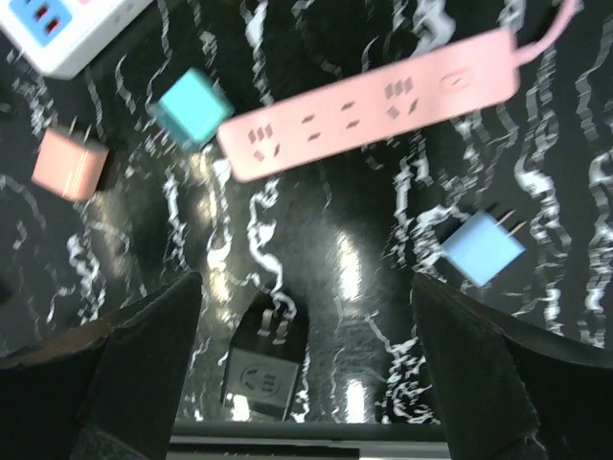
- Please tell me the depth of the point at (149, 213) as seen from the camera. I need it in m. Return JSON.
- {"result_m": 0.322}
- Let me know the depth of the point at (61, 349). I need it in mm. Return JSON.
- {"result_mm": 78}
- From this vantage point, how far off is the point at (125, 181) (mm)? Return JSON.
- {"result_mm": 315}
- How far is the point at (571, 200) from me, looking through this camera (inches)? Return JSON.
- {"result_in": 11.3}
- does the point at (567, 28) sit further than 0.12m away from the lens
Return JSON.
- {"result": true}
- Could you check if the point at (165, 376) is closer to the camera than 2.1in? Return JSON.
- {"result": false}
